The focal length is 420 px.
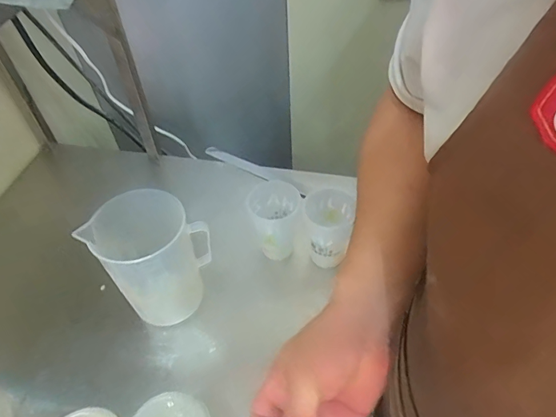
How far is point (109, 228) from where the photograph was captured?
0.567 meters

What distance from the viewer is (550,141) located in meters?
0.207

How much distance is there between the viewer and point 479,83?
258mm

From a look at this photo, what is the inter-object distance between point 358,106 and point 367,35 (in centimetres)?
25.5

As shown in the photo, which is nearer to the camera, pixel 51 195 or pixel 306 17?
pixel 51 195

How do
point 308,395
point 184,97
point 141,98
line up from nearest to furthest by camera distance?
point 308,395, point 141,98, point 184,97

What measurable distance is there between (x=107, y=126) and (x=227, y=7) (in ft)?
1.637

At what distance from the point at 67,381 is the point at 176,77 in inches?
30.92

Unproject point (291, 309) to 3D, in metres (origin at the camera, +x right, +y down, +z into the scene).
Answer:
(0.023, 0.178, 0.733)

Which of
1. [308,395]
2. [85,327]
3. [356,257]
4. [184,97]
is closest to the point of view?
[308,395]

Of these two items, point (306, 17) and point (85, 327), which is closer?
point (85, 327)

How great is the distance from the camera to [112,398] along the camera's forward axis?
614 mm

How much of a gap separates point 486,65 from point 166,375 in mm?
602

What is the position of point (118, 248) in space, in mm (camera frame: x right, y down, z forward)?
(-217, 55, 564)

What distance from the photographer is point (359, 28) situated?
144.1 centimetres

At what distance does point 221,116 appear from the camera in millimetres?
1426

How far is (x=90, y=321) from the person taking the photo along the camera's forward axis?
2.285 feet

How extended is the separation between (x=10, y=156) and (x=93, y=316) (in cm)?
49.1

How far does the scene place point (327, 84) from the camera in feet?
4.900

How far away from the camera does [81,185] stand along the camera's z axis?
109.3 cm

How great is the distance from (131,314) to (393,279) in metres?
0.498

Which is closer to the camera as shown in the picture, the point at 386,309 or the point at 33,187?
the point at 386,309

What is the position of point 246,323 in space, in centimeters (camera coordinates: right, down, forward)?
(-5.5, 19.6, 71.1)
